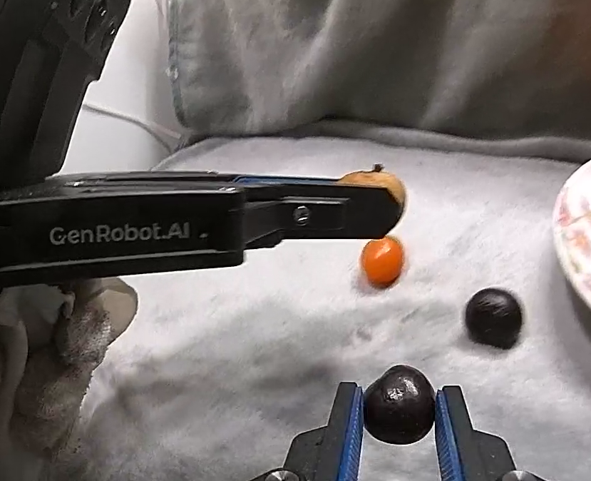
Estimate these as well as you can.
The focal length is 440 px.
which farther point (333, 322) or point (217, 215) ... Point (333, 322)
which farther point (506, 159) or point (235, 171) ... Point (235, 171)
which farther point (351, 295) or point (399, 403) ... Point (351, 295)
